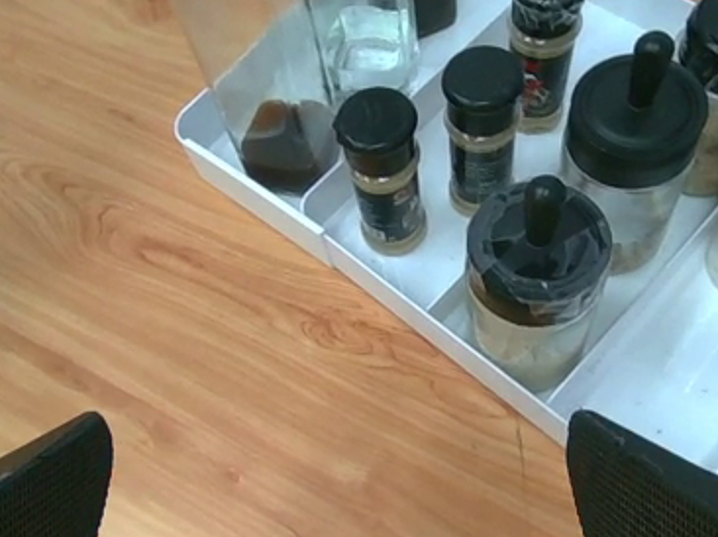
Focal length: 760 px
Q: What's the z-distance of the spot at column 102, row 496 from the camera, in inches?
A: 5.5 inches.
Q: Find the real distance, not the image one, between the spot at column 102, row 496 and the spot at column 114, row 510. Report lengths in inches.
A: 11.9 inches.
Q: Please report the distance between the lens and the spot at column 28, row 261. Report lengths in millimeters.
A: 504 millimeters.
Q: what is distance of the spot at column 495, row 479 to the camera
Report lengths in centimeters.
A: 39.4 centimeters.
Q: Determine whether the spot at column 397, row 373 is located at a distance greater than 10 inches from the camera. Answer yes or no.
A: Yes.
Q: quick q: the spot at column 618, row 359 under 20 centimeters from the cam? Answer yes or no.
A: No.
